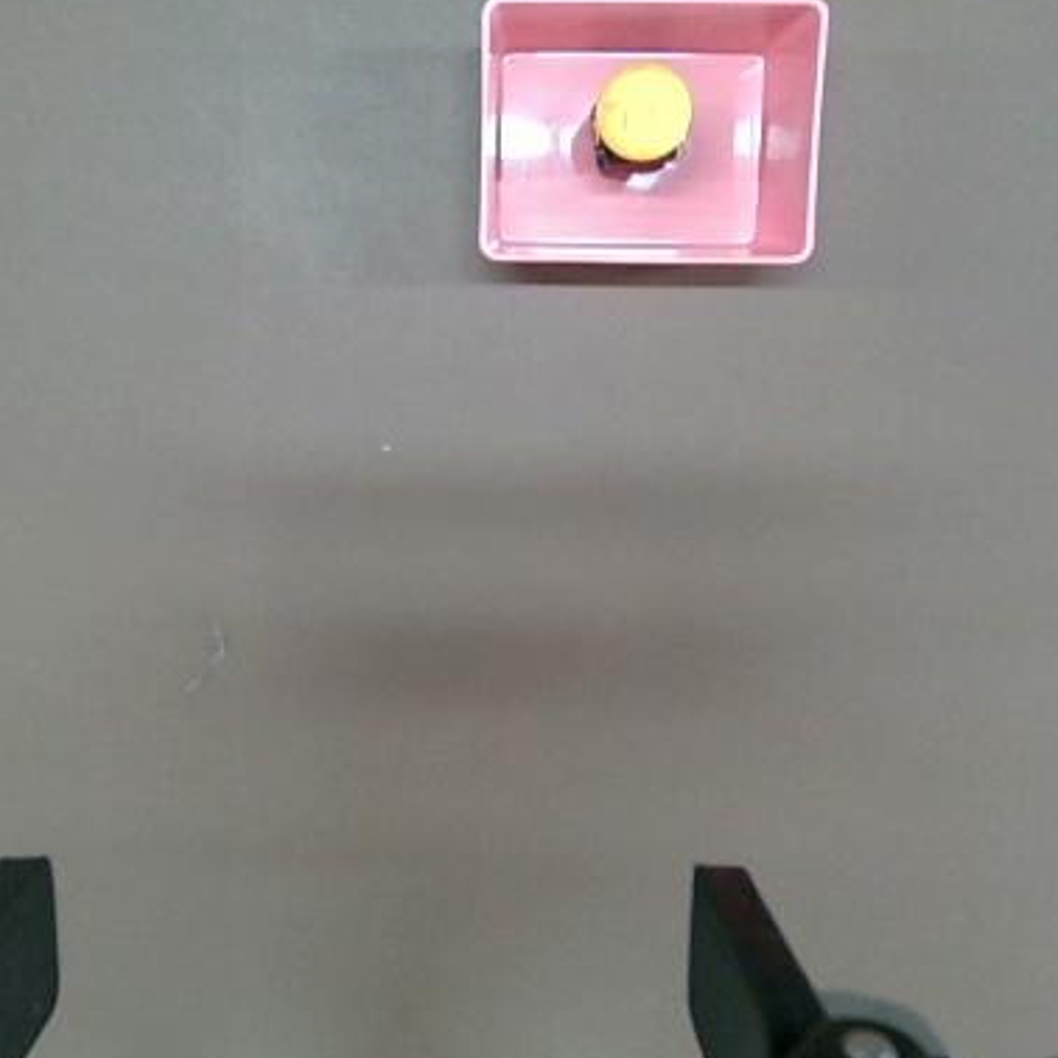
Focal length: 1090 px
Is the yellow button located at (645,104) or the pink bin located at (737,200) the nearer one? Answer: the yellow button
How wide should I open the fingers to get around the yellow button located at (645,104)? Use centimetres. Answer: 4.0 centimetres
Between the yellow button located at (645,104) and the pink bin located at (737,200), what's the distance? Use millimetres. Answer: 105 millimetres
